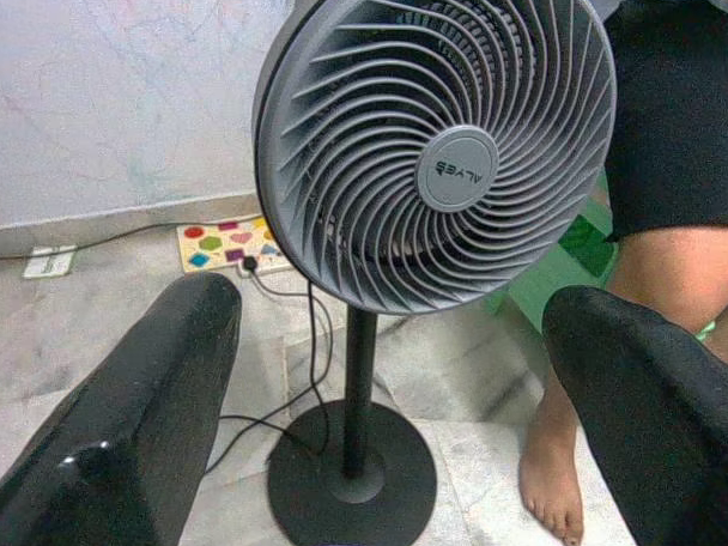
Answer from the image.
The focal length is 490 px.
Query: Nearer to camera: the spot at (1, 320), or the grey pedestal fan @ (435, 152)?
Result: The grey pedestal fan @ (435, 152)
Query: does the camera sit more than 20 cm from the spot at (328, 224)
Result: Yes
